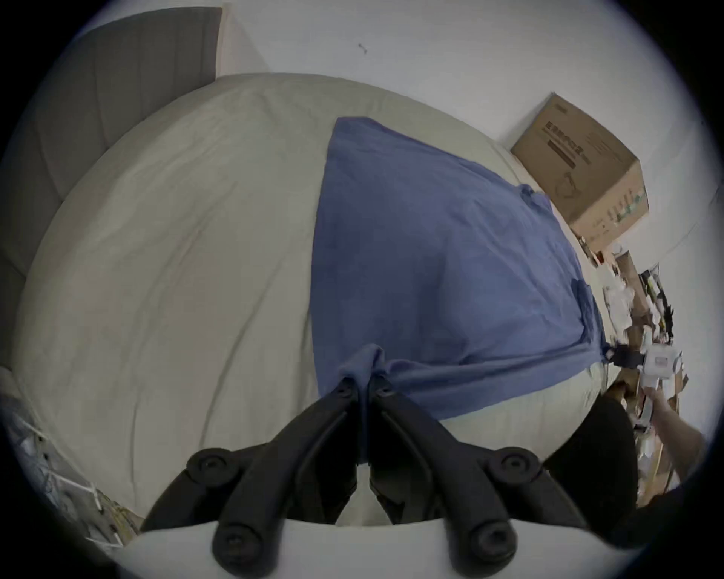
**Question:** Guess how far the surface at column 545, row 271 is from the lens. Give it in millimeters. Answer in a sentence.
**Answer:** The distance from the camera to the surface at column 545, row 271 is 278 millimeters.

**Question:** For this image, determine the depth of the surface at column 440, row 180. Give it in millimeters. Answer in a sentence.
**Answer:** The distance from the camera to the surface at column 440, row 180 is 290 millimeters.

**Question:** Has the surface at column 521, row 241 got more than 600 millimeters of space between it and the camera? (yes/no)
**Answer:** no

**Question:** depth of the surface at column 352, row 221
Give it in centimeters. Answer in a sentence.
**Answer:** The camera sees the surface at column 352, row 221 at a depth of 20.1 centimeters.

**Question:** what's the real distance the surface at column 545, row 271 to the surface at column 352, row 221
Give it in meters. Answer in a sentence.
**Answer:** A string stretched from the surface at column 545, row 271 to the surface at column 352, row 221 would measure 0.333 meters.

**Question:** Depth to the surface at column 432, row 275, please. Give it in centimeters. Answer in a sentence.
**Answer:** Looking through the camera, the surface at column 432, row 275 is about 19.6 centimeters away.

